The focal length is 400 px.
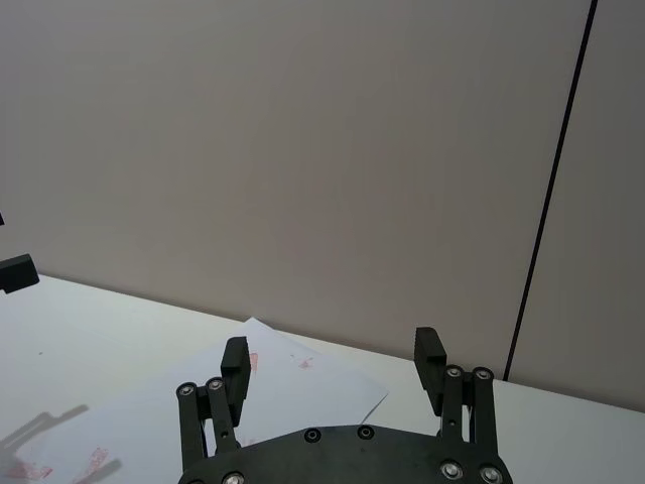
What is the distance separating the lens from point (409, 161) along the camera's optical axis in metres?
0.424

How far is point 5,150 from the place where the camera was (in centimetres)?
57.7

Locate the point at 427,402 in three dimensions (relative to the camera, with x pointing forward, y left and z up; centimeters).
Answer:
(41.2, -10.8, -16.8)

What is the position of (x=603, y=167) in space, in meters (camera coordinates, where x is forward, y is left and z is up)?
(0.375, -0.266, 0.071)

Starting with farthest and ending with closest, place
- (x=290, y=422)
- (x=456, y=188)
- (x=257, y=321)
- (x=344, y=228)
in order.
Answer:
(x=257, y=321) → (x=344, y=228) → (x=456, y=188) → (x=290, y=422)

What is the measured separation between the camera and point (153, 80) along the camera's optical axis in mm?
481

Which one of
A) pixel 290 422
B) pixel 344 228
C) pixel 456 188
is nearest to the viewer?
pixel 290 422

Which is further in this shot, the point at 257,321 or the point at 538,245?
the point at 257,321

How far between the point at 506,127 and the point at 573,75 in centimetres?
7.0

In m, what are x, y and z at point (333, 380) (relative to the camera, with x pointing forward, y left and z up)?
(0.435, -0.009, -0.152)

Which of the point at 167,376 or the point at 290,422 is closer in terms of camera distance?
the point at 290,422

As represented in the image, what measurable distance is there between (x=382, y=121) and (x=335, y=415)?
305 millimetres

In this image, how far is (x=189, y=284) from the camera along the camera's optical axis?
1.813ft

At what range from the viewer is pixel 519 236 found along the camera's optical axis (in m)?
0.414

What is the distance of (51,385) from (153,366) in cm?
9.7

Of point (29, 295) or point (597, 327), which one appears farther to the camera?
point (29, 295)

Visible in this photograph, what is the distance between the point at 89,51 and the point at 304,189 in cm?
32.5

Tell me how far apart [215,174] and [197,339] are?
206 millimetres

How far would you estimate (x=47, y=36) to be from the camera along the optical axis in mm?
500

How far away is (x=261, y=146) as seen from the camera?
46.5cm

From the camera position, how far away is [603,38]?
1.126 ft

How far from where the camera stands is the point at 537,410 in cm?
41.1

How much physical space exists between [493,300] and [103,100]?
1.770ft
